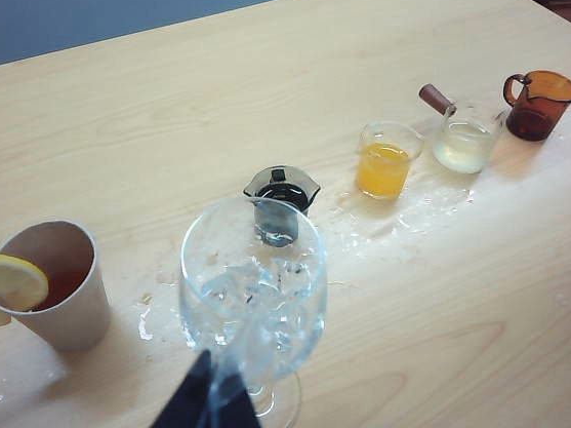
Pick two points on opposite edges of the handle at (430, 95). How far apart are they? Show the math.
True size ≈ 3.9 cm
Endpoints: (422, 87), (446, 109)
Size in pixels = √((446 - 422)² + (109 - 87)²) = 33 px
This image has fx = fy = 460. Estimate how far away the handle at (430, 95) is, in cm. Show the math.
Distance from the camera = focal length · true size / size in pixels = 460 · 3.9 / 33 = 54.4 cm
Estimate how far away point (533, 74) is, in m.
0.54
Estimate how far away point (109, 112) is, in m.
0.58
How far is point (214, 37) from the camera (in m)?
0.69
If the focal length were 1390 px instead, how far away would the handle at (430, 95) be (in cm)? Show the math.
Distance from the camera = focal length · true size / size in pixels = 1390 · 3.9 / 33 = 164.3 cm
